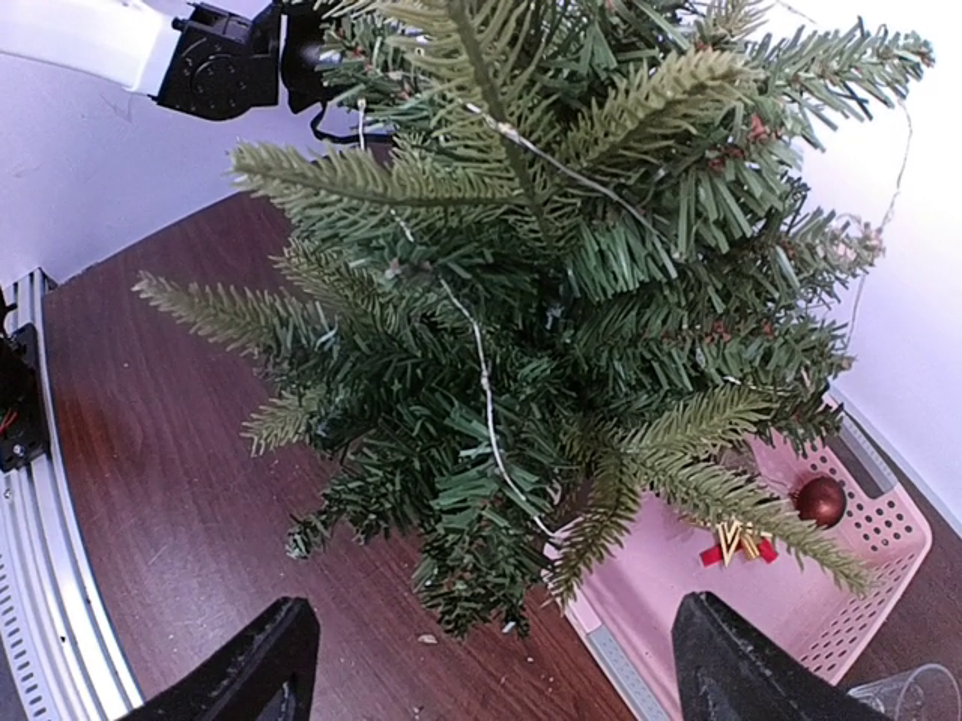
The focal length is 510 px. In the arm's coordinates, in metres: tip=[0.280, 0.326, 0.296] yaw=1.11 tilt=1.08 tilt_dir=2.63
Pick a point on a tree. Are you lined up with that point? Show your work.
Tree: at (579, 281)
Going straight down, the gripper lands at: (464, 680)
Offset right in the image ≈ 0.027 m
Offset up in the image ≈ 0.101 m
Image right, in the arm's axes = (cos(yaw), sin(yaw)) = (cos(1.11), sin(1.11)) = (0.445, 0.896)
Image up, in the arm's axes = (-sin(yaw), cos(yaw)) = (-0.896, 0.445)
Move = offset right · image right + offset up · image up = 0.027 · (0.445, 0.896) + 0.101 · (-0.896, 0.445) = (-0.078, 0.069) m
New position = tip + move = (0.280, 0.326) + (-0.078, 0.069) = (0.202, 0.395) m
Length of the move = √((-0.078)² + 0.069²) = 0.104 m
Lined up (within 0.02 m)? 0.104 ≥ 0.02, so no
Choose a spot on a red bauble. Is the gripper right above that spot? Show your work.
Red bauble: at (819, 499)
Going straight down, the gripper lands at: (464, 680)
Offset right in the image ≈ 0.307 m
Offset up in the image ≈ 0.115 m
Image right, in the arm's axes = (cos(yaw), sin(yaw)) = (cos(1.11), sin(1.11)) = (0.445, 0.896)
Image up, in the arm's axes = (-sin(yaw), cos(yaw)) = (-0.896, 0.445)
Move = offset right · image right + offset up · image up = 0.307 · (0.445, 0.896) + 0.115 · (-0.896, 0.445) = (0.034, 0.326) m
New position = tip + move = (0.280, 0.326) + (0.034, 0.326) = (0.314, 0.652) m
Length of the move = √(0.034² + 0.326²) = 0.328 m
Lined up (within 0.02 m)? 0.328 ≥ 0.02, so no
